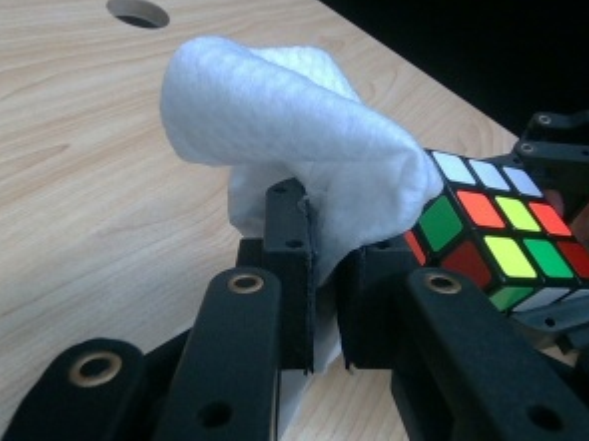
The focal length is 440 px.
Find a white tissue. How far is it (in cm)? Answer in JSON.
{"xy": [264, 114], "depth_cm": 9.5}
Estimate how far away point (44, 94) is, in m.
0.252
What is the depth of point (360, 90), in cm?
40.1
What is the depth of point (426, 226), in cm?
14.6
